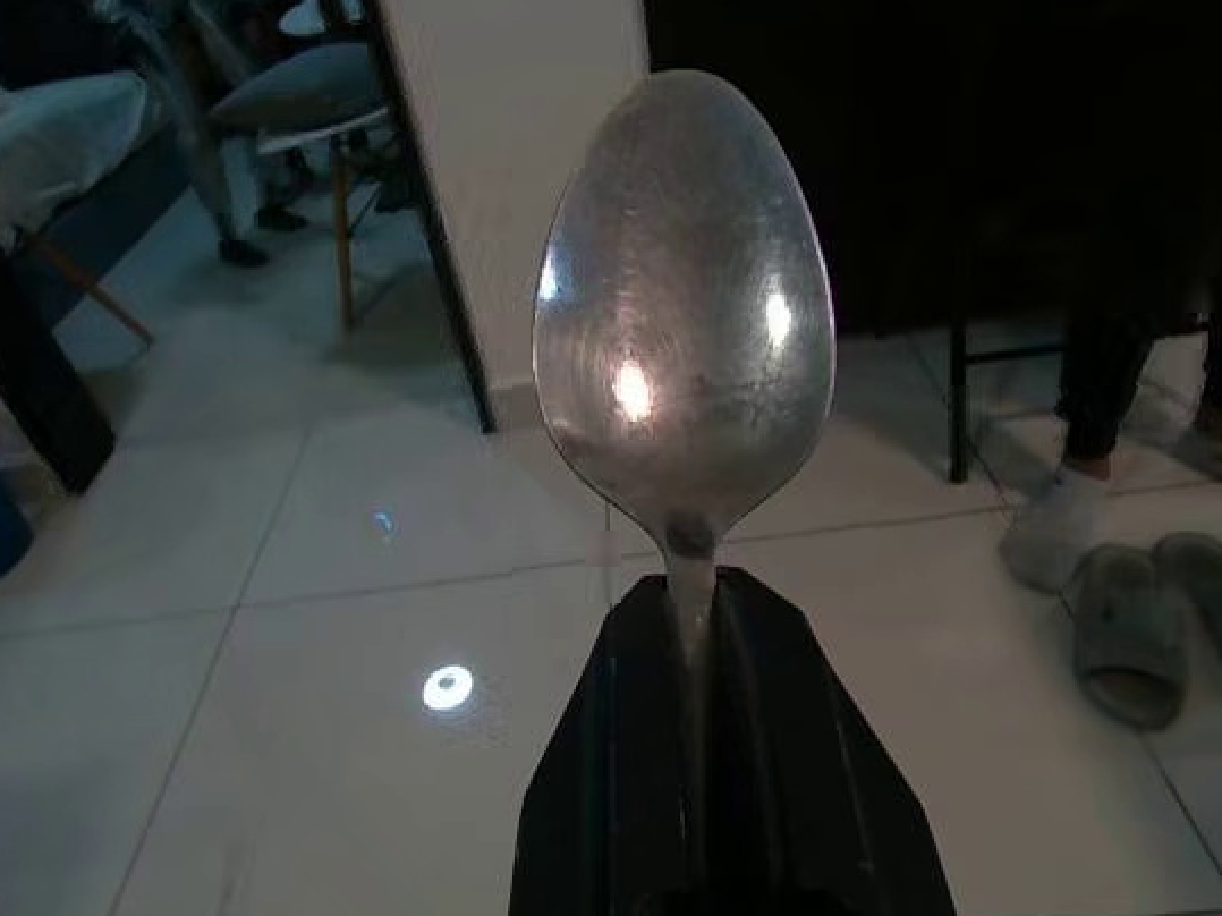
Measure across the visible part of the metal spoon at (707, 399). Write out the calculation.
Real span ≈ 3.7 cm
Edge pixels: (538, 399), (830, 399)
Apparent span = 830 - 538 = 292 px
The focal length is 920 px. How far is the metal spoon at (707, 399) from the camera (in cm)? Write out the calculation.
Depth = focal length × real span / apparent span = 920 × 3.7 / 292 = 11.7 cm
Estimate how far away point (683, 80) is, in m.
0.12
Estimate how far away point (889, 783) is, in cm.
7.4
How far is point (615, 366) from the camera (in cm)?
11.4
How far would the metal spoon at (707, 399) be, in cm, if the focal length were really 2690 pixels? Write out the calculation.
Depth = focal length × real span / apparent span = 2690 × 3.7 / 292 = 34.1 cm
